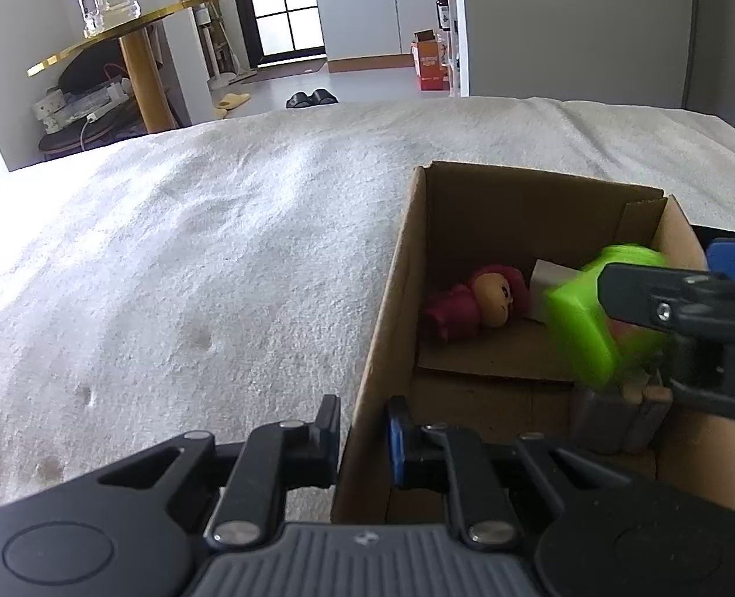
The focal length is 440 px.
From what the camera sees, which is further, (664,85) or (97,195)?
(664,85)

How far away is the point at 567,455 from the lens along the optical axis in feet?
0.271

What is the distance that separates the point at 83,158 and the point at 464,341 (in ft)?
2.629

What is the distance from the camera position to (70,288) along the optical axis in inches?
13.89

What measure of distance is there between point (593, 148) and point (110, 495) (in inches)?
21.03

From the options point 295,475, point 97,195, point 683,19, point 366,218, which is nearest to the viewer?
point 295,475

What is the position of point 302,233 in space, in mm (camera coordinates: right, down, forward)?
(-54, -54, 361)

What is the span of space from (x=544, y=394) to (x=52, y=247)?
54.1 centimetres

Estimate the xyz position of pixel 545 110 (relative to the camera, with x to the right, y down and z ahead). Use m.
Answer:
(0.249, -0.262, 0.527)

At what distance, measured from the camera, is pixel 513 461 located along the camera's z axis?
8.8 cm

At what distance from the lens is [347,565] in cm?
5.3

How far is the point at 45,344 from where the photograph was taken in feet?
0.973

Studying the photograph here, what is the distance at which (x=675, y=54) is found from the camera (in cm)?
106.4

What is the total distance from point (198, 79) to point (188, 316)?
1604mm

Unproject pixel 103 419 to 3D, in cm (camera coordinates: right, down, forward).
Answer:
(-17.0, 7.8, 23.5)

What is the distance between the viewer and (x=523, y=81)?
50.19 inches

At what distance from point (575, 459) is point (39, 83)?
177.4 cm

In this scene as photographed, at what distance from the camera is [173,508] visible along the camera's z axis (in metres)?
0.065

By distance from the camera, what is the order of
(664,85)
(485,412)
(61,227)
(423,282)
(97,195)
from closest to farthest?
1. (485,412)
2. (423,282)
3. (61,227)
4. (97,195)
5. (664,85)

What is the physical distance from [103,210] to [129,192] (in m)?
0.044

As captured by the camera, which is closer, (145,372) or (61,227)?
(145,372)

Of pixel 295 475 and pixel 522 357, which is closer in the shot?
pixel 295 475

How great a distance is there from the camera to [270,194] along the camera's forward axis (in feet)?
1.420
